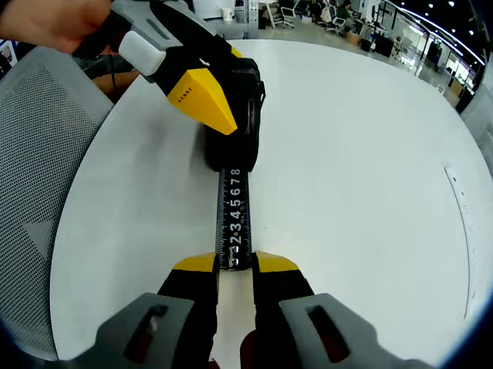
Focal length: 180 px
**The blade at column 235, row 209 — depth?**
The camera is 13.2 centimetres from the blade at column 235, row 209.

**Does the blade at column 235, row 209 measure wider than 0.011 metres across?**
Yep

